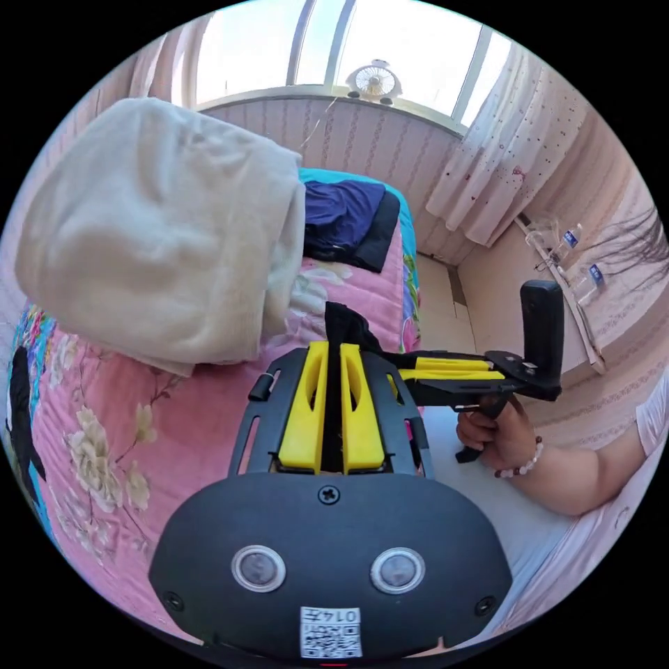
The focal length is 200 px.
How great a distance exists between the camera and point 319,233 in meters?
0.304

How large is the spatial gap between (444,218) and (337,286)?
4.057 ft

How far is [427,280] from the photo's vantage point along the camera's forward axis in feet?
4.576

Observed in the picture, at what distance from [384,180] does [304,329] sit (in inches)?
48.82

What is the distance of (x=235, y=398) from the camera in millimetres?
195

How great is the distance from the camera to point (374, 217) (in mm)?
361

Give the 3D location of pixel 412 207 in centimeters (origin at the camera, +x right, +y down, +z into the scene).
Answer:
(50.3, -89.8, 108.8)

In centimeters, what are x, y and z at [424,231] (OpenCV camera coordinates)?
(64.5, -81.4, 125.1)

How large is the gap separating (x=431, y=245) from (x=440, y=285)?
1.077 feet

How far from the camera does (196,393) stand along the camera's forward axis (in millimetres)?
186

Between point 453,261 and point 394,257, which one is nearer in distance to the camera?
point 394,257

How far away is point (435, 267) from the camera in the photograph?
4.844ft

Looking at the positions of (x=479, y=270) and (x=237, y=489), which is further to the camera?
(x=479, y=270)

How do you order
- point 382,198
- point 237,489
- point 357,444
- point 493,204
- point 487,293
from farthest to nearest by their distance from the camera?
1. point 487,293
2. point 493,204
3. point 382,198
4. point 357,444
5. point 237,489

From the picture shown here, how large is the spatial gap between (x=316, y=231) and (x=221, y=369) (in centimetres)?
25.9

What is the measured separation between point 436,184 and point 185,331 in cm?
140.0

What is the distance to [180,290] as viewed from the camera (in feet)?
0.381

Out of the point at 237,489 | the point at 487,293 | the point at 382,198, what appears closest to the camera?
the point at 237,489

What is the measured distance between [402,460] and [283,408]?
0.050 m

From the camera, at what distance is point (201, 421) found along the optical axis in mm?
175

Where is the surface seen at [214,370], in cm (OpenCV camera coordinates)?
(-14.5, 3.4, 20.2)

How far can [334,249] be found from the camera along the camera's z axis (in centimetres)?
30.6

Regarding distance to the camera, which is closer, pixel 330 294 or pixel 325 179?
pixel 330 294
